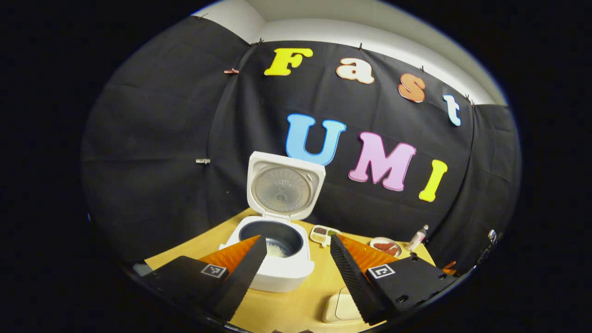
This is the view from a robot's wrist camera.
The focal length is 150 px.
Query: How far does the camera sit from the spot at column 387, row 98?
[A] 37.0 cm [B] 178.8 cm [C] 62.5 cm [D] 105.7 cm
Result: C
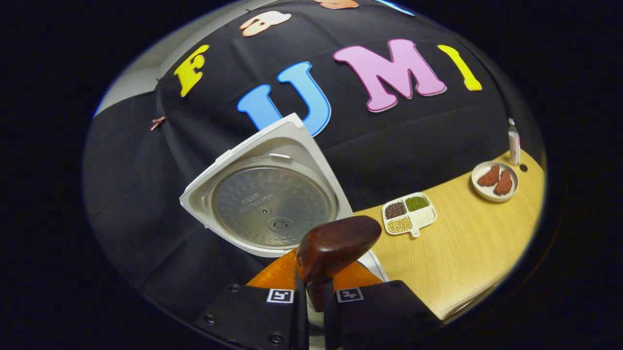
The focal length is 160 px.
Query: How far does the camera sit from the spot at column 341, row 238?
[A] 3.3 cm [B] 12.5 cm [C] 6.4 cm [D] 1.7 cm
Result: C
